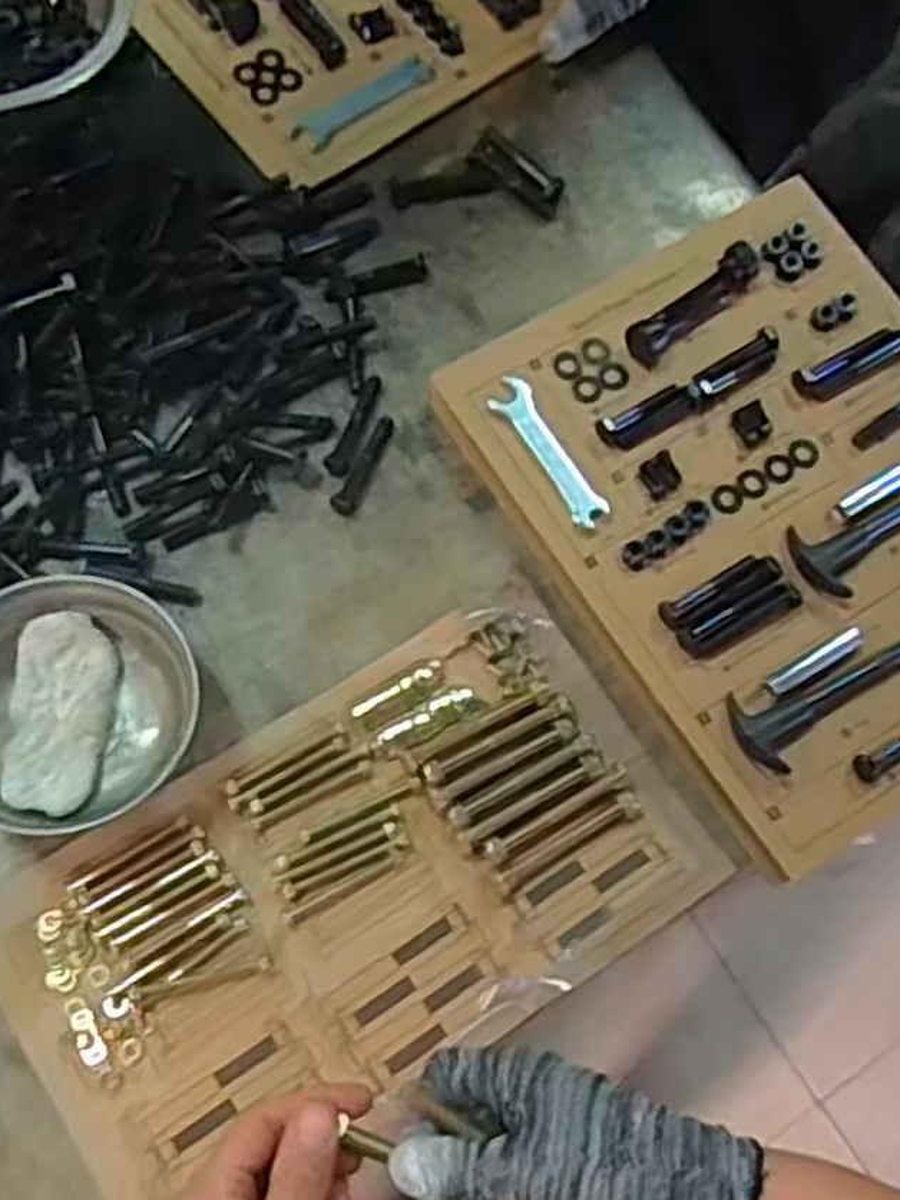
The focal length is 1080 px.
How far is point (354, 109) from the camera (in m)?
0.77
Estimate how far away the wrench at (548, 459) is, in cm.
67.8
